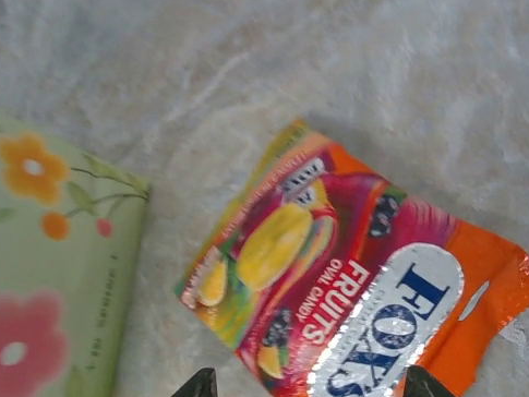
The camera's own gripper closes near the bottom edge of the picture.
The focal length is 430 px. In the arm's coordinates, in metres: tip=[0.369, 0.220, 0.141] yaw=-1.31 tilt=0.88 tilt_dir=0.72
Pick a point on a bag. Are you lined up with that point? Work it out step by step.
Bag: pixel (47, 217)
Going straight down, the gripper lands at: (438, 379)
Gap right in the image ≈ -0.188 m
Gap up in the image ≈ 0.085 m
Image right, in the arm's axes = (cos(yaw), sin(yaw)) = (cos(-1.31), sin(-1.31)) = (0.258, -0.966)
Image up, in the arm's axes = (-sin(yaw), cos(yaw)) = (0.966, 0.258)
Move = gap right · image right + gap up · image up = -0.188 · (0.258, -0.966) + 0.085 · (0.966, 0.258) = (0.034, 0.204) m
New position = tip + move = (0.369, 0.220) + (0.034, 0.204) = (0.403, 0.424) m
Distance to move = √(0.034² + 0.204²) = 0.207 m
Lined up (within 0.02 m)? 0.207 ≥ 0.02, so no
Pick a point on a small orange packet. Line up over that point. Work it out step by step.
Small orange packet: pixel (337, 281)
Going straight down, the gripper lands at: (438, 379)
Gap right in the image ≈ -0.036 m
Gap up in the image ≈ 0.045 m
Image right, in the arm's axes = (cos(yaw), sin(yaw)) = (cos(-1.31), sin(-1.31)) = (0.258, -0.966)
Image up, in the arm's axes = (-sin(yaw), cos(yaw)) = (0.966, 0.258)
Move = gap right · image right + gap up · image up = -0.036 · (0.258, -0.966) + 0.045 · (0.966, 0.258) = (0.034, 0.046) m
New position = tip + move = (0.369, 0.220) + (0.034, 0.046) = (0.403, 0.266) m
Distance to move = √(0.034² + 0.046²) = 0.057 m
Lined up already (within 0.02 m)? 0.057 ≥ 0.02, so no
